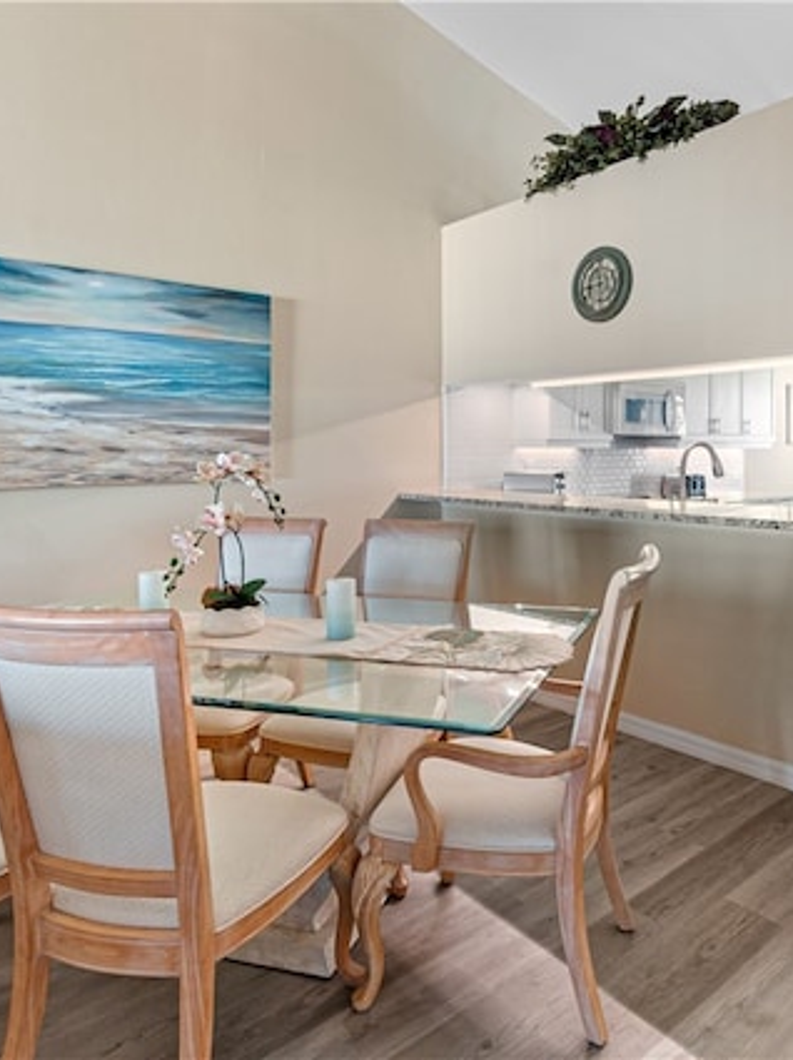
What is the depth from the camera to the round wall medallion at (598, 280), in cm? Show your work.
Opposite edges: (601, 245), (601, 323)
Physical size across the view ≈ 35.2 cm
Size in the image = 323 - 245 = 78 px
Focal length ≈ 790 px
Distance from the camera = focal length * physical size / size in the image = 790 * 35.2 / 78 = 356.5 cm
